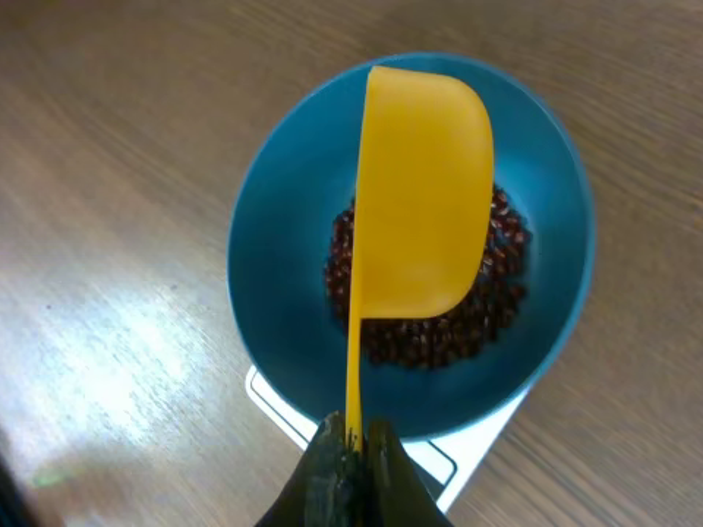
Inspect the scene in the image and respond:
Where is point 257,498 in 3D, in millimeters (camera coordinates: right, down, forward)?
(-65, 164, 331)

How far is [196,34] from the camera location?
1.418 ft

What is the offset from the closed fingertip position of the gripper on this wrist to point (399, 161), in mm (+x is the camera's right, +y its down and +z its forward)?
(9, -57, 9)

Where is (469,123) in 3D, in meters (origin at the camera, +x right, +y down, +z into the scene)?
(0.027, -0.032, 0.107)

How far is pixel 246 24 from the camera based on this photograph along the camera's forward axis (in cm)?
40.6

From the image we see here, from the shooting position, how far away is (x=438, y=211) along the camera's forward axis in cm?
10.6

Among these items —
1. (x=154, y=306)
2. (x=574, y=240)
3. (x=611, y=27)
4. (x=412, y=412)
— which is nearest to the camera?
(x=574, y=240)

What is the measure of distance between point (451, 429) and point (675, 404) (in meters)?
0.135

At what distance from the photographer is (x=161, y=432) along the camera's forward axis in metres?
0.379

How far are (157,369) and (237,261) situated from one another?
19.7cm

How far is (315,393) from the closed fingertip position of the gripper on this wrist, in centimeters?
13.2

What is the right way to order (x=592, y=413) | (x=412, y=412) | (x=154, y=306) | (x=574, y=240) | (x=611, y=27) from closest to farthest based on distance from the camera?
(x=574, y=240) → (x=412, y=412) → (x=592, y=413) → (x=611, y=27) → (x=154, y=306)

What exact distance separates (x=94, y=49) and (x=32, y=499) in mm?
446

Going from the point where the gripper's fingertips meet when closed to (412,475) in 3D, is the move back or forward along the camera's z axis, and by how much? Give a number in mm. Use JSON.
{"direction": "back", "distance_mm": 27}

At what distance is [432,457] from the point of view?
0.261 m

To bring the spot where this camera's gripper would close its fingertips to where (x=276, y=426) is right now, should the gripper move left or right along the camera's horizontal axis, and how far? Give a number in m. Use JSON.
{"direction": "left", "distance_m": 0.054}

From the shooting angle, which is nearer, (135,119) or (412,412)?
(412,412)

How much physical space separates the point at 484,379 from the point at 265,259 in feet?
0.418

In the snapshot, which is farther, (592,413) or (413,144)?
(592,413)

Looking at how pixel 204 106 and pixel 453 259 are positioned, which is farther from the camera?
pixel 204 106

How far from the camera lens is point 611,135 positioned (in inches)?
10.43

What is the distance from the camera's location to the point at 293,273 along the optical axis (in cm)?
27.0

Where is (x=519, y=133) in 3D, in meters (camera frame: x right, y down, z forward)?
(0.075, -0.058, 0.209)

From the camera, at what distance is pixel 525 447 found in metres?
0.260

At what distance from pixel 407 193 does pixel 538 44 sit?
9.68 inches

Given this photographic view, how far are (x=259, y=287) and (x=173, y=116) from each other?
256 millimetres

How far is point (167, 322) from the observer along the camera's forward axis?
39.3cm
